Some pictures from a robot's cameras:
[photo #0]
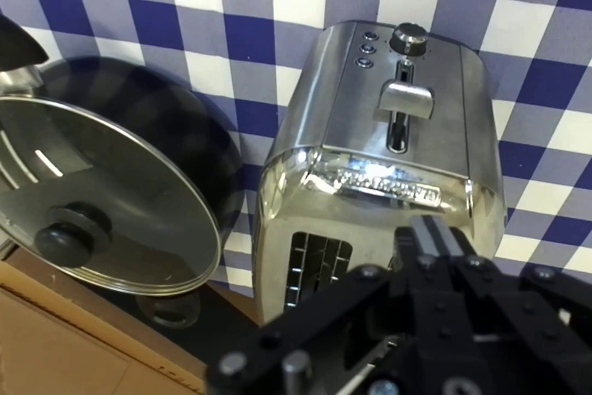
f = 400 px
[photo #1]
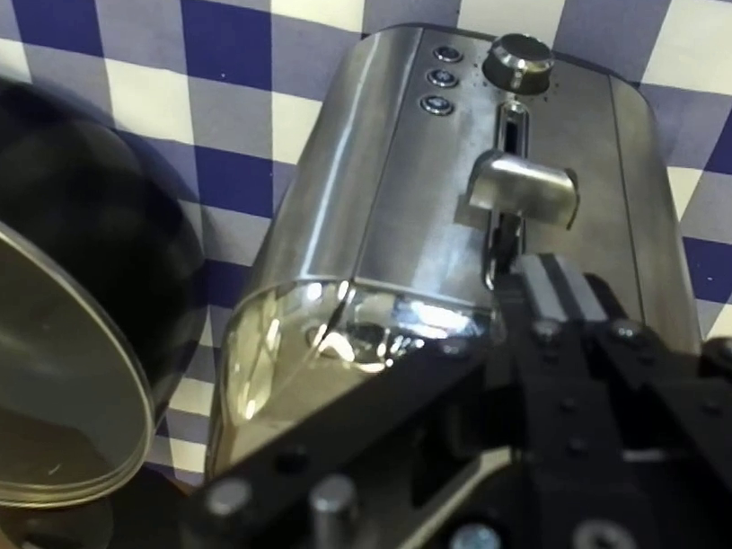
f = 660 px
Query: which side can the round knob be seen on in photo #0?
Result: right
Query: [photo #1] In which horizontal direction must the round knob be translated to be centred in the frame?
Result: left
